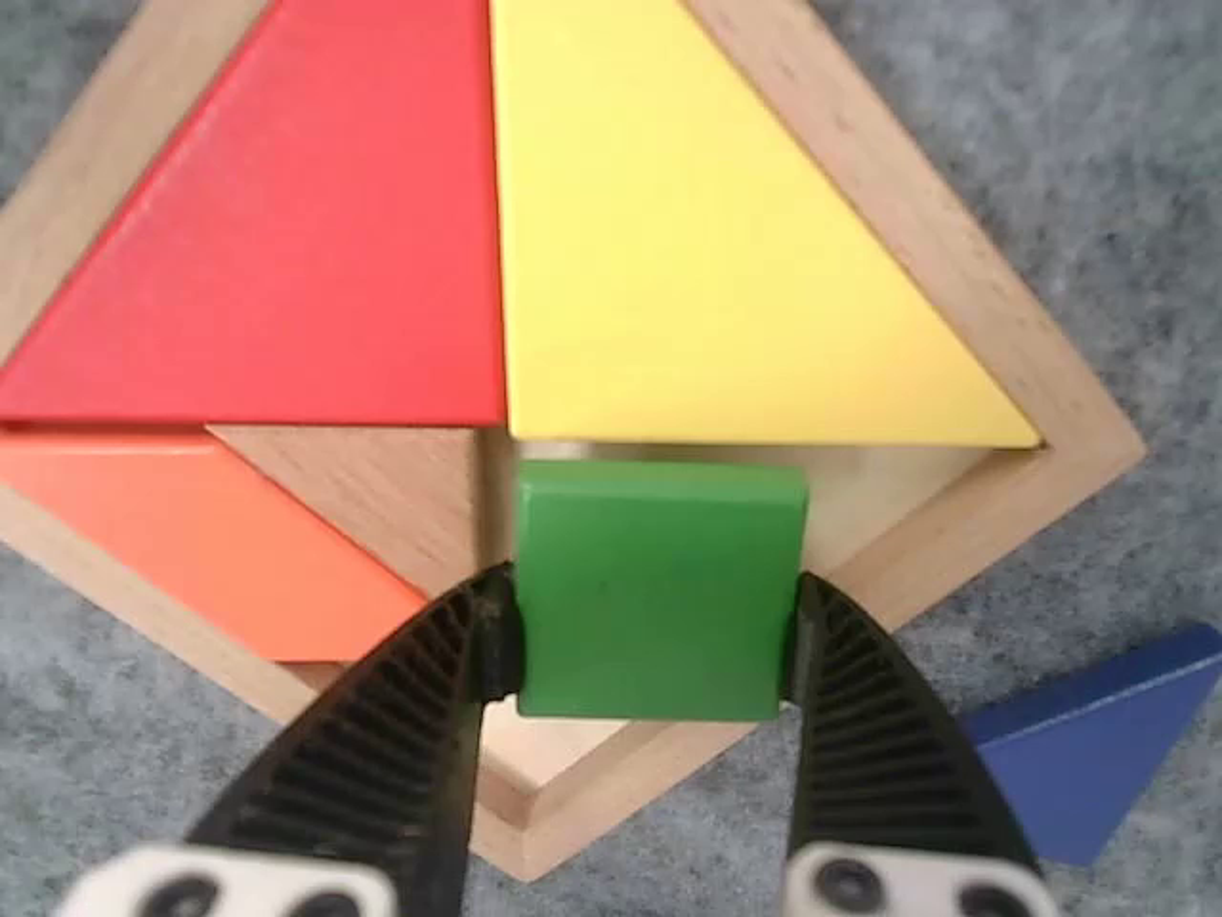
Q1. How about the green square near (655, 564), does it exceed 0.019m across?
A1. yes

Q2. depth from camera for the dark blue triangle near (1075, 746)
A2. 14.3cm

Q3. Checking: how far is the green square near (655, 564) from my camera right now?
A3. 11.2cm

